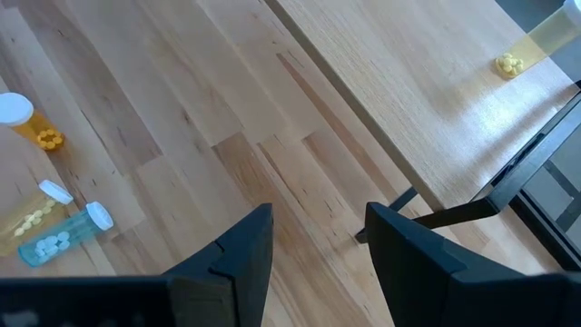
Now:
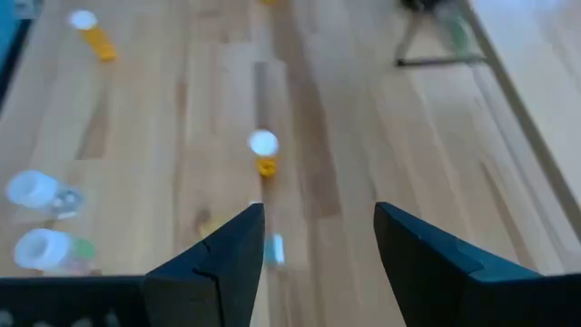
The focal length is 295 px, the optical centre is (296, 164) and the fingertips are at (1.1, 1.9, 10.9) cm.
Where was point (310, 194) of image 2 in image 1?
[117, 147]
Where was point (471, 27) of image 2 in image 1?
out of view
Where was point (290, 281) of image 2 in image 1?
[132, 241]
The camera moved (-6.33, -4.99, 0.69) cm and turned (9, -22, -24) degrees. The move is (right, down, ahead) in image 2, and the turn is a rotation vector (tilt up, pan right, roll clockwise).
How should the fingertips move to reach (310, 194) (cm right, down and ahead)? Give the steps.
Match in image 1: (117, 147)
Lens distortion: small
With the camera's turn undone = (117, 147) rotated by (-9, 22, 24) degrees = (256, 152)
Disparity in x = 256 - 310 = -54 px
Pixels from centre = 256 - 296 = -40 px
Depth = (focal length * move right - pixels from centre * move ahead) / disparity = (295 * (-6.33) - (-40) * 0.69) / (-54) = (-1867.35 - (-27.6)) / (-54) = -1839.75 / (-54) = 34.1 cm
Right of the camera = (x - centre x) * depth / focal length = (310 - 296) * 34.1 / 295 = 1.6 cm
Down from the camera = (y - centre y) * depth / focal length = (194 - 164) * 34.1 / 295 = 3.5 cm
Offset = (right, down, depth) - fingertips = (1.6, 3.5, 34.1) - (1.1, 1.9, 10.9) = (0.5, 1.6, 23.2) cm
Between the fingers? no
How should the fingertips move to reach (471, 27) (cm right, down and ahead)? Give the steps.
Match in image 1: out of view, so can't triangulate
Estimated depth ≈ 26.2 cm
Right of the camera ≈ 15.7 cm
Down from the camera ≈ -12.3 cm
Offset = (right, down, depth) - fingertips = (15.7, -12.3, 26.2) - (1.1, 1.9, 10.9) = (14.6, -14.2, 15.3) cm
Between the fingers? no
